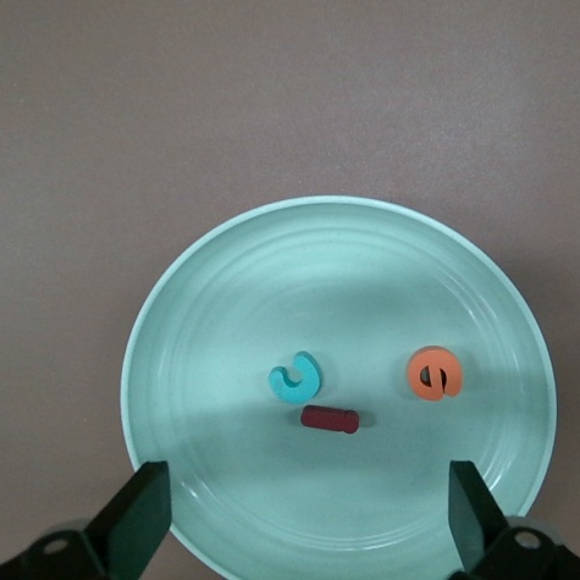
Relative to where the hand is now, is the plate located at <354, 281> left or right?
To grasp the plate located at <354, 281>, the jaws have to slide right.
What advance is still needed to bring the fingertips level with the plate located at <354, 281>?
For the fingertips to be even with the plate located at <354, 281>, the arm must advance 2.7 inches.
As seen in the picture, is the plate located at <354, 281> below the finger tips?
No.
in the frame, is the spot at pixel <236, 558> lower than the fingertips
Yes.
